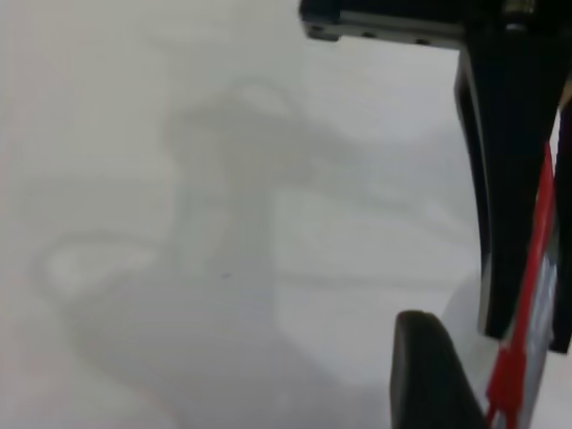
[request] Give the depth of the spot at x=96, y=316 relative to the camera. Tell me briefly.
[reply] 328 mm or so.
[request] need distance the spot at x=96, y=316 to the spot at x=29, y=273
Tell me briefly.
[reply] 40 mm
[request] Can you tell how far the spot at x=199, y=4 is from the camera? Tell me briefly.
[reply] About 503 mm.
[request] The spot at x=434, y=108 and the spot at x=91, y=232: which of them is farther from the lens? Tell me briefly.
[reply] The spot at x=434, y=108, I'd say.
[request] Give me the range from the camera to the spot at x=412, y=400. Answer in a sentence.
[reply] The spot at x=412, y=400 sits about 92 mm away.
[request] Compute the norm of the vector from the spot at x=91, y=232 to the spot at x=412, y=400. Tell me briefly.
[reply] Looks like 291 mm.
[request] Of the two, the spot at x=29, y=273 and the spot at x=285, y=262, which one is farther back? Answer in a sentence.
[reply] The spot at x=285, y=262 is deeper.
